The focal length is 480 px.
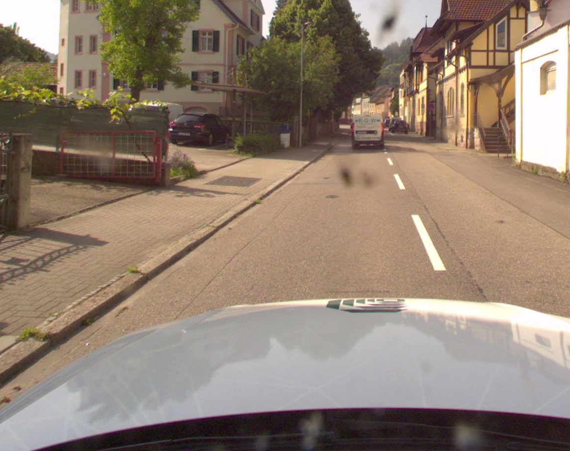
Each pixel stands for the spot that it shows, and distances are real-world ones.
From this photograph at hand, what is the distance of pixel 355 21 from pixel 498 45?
15287 mm

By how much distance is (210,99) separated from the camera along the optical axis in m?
38.4

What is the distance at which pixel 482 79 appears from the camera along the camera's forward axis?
23.2 m

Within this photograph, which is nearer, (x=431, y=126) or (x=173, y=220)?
(x=173, y=220)

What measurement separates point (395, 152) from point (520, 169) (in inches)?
341

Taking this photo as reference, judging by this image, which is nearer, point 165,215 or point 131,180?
point 165,215

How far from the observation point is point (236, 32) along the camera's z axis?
38003 millimetres

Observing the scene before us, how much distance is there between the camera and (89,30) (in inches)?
1571

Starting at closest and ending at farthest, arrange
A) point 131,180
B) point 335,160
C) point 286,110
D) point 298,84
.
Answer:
point 131,180
point 335,160
point 298,84
point 286,110

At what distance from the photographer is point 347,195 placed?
10.0 m

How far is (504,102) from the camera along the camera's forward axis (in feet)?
80.3

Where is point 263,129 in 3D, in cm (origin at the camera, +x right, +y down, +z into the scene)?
(-98, -490, 2496)

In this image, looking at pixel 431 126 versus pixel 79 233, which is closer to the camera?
pixel 79 233

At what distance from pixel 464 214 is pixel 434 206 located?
783mm

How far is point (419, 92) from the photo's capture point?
52.9 metres

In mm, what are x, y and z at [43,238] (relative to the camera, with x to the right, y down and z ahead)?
(-2774, 76, 6352)

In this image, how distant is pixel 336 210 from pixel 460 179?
570cm

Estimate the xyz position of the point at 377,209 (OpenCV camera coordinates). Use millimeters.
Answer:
(1619, -267, 8262)

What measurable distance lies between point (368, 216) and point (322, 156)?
44.6 ft

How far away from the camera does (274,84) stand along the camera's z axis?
78.0ft

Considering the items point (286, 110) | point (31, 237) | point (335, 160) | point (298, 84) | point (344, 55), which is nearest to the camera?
point (31, 237)

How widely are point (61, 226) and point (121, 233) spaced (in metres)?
0.90

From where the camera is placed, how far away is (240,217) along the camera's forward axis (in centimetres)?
803
